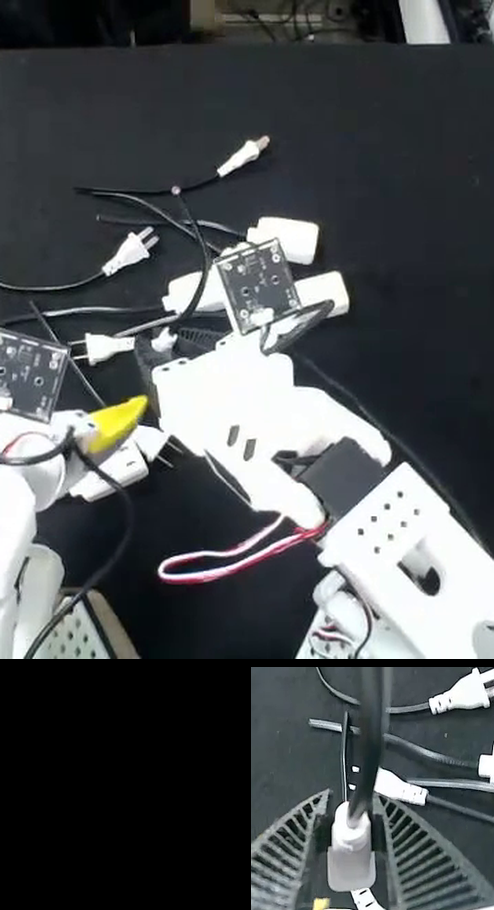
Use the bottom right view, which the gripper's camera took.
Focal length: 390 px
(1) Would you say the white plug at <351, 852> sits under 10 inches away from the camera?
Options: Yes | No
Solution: Yes
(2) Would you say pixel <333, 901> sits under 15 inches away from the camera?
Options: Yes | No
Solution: Yes
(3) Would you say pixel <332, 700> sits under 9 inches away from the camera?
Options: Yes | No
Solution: No
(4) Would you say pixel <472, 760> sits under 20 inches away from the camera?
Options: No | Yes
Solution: Yes
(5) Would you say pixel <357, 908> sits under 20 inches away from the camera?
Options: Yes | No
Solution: Yes
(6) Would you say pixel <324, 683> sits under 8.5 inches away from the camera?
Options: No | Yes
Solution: No
